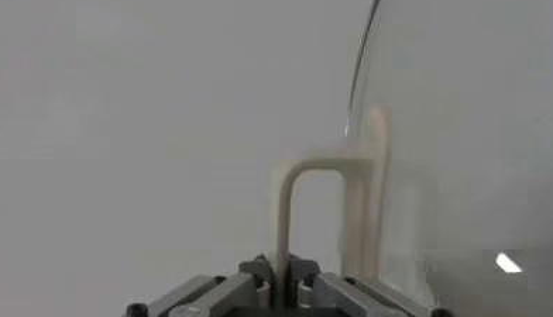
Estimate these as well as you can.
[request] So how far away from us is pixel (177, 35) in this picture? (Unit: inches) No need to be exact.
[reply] 21 inches
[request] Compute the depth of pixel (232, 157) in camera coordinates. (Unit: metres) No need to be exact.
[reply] 0.56 metres
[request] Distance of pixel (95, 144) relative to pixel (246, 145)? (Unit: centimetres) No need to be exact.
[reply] 18 centimetres
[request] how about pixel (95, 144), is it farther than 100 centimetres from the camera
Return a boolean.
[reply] False
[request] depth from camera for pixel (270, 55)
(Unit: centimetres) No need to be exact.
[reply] 53 centimetres
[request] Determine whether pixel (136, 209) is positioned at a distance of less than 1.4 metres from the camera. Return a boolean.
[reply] True
